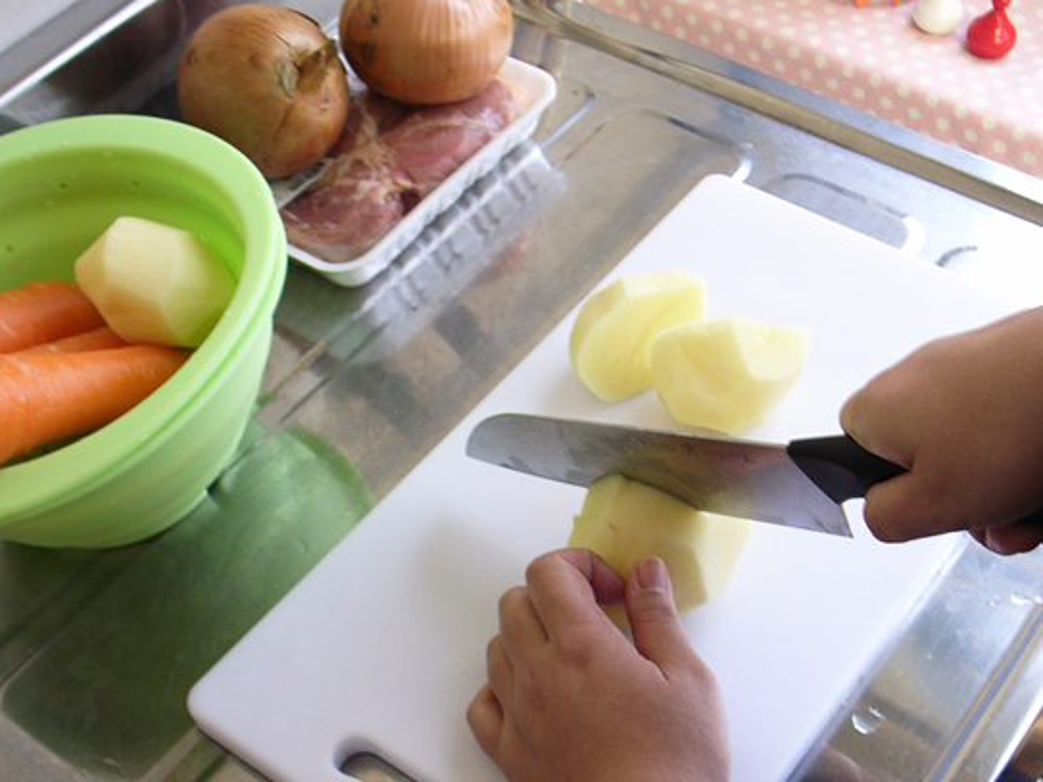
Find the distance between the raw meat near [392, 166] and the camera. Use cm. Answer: Measured from the camera, the raw meat near [392, 166] is 73.4 centimeters away.
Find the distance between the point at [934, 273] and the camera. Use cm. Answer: Measured from the camera, the point at [934, 273] is 69.6 centimeters away.
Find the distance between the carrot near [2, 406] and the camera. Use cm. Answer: Measured from the camera, the carrot near [2, 406] is 54.4 centimeters away.
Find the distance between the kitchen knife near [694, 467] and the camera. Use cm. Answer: Measured from the camera, the kitchen knife near [694, 467] is 57.6 centimeters away.
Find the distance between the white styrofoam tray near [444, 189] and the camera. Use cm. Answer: Measured from the camera, the white styrofoam tray near [444, 189] is 72.1 centimeters away.
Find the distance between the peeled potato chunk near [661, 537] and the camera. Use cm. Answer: Measured from the camera, the peeled potato chunk near [661, 537] is 57.9 centimeters away.
